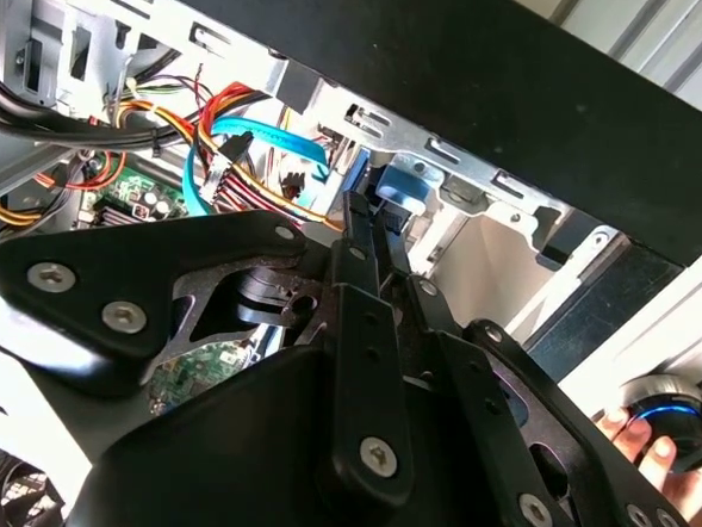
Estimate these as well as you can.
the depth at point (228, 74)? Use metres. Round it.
Roughly 0.13 m
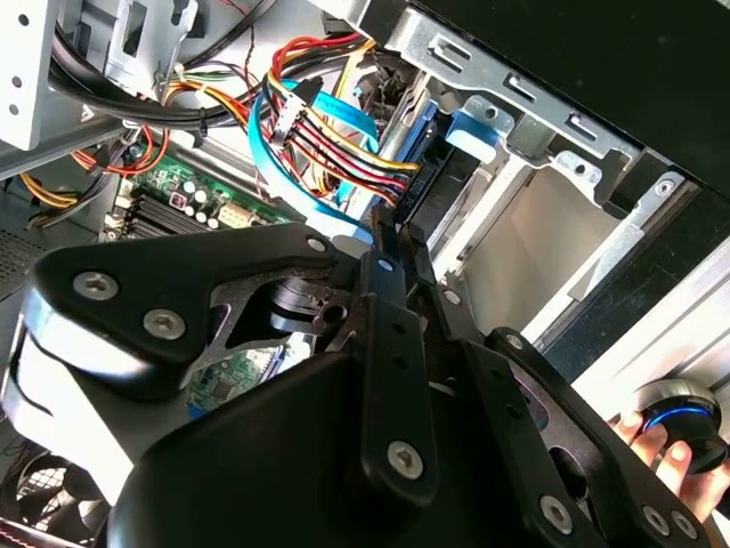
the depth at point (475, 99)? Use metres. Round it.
Roughly 0.14 m
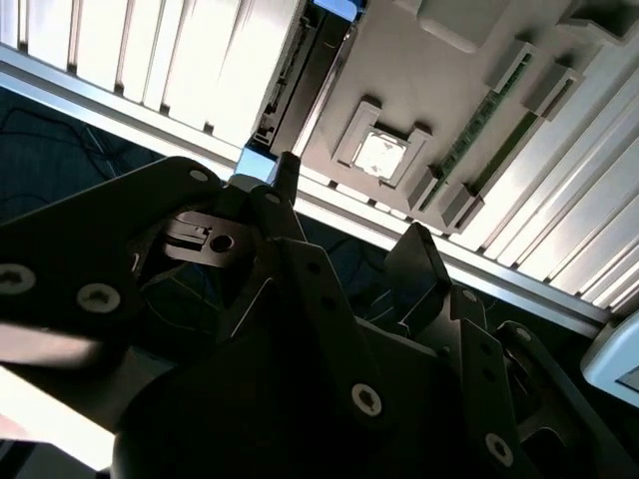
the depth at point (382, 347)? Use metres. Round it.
Roughly 0.09 m
